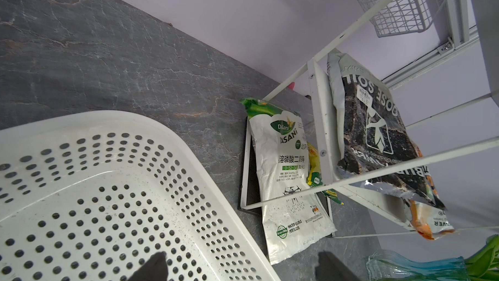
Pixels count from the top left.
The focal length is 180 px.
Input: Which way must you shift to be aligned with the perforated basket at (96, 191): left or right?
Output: Left, no doubt.
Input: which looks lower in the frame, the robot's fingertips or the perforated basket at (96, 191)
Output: The robot's fingertips are lower in the frame.
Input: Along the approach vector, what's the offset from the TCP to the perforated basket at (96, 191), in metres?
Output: Close to 0.107m.
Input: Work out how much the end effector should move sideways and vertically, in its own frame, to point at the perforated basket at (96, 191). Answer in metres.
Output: Shift 0.162m left and 0.039m down.
